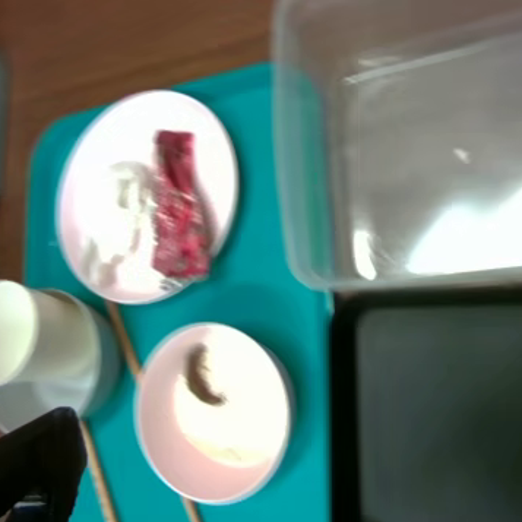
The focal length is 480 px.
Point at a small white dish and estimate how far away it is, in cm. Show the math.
Position in the image: (212, 481)
Opposite edges: (191, 498), (233, 329)
Size in the image = sqrt((233 - 191)^2 + (498 - 329)^2) = 174 px
Actual size ≈ 11.7 cm
Depth = focal length * actual size / size in the image = 480 * 11.7 / 174 = 32.3 cm
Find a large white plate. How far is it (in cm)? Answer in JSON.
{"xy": [117, 139], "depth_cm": 43.0}
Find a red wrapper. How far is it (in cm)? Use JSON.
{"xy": [183, 240], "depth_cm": 37.5}
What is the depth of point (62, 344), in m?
0.358
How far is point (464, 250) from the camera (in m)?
0.323
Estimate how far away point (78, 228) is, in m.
0.431
